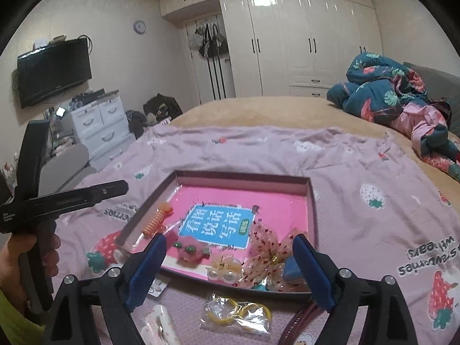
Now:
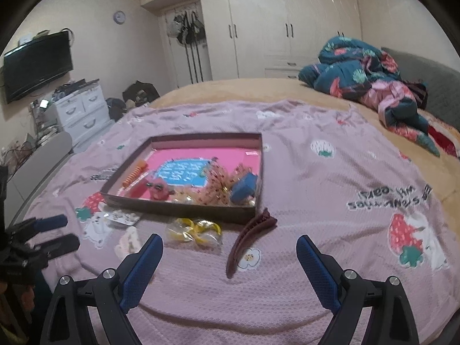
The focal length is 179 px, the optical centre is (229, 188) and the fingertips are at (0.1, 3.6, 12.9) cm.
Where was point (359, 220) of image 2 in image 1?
[407, 287]
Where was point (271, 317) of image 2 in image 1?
out of view
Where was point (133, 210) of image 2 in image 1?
[157, 272]
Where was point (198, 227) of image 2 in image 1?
[243, 311]
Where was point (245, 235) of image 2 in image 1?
[299, 321]
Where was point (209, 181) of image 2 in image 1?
[254, 247]
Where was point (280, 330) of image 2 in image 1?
out of view
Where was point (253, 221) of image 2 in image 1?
[310, 307]
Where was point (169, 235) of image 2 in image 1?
[207, 317]
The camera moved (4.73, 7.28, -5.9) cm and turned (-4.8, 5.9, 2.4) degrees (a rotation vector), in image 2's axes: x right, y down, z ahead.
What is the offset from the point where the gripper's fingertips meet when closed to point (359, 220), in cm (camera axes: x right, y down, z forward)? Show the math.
Match in image 1: (407, 287)
Lens distortion: too large to triangulate
Depth ≈ 21.9 cm
Right of the camera ≈ 20.0 cm
Down from the camera ≈ 4.8 cm
Offset = (right, down, depth) − fingertips = (20.0, 4.8, 21.9) − (0.1, 3.6, 12.9) = (19.9, 1.2, 9.0) cm
Between the fingers? no
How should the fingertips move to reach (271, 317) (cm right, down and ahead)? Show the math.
Match in image 1: out of view, so can't triangulate
Depth ≈ 14.5 cm
Right of the camera ≈ 4.3 cm
Down from the camera ≈ 13.3 cm
Offset = (right, down, depth) − fingertips = (4.3, 13.3, 14.5) − (0.1, 3.6, 12.9) = (4.2, 9.7, 1.6) cm
Between the fingers? no
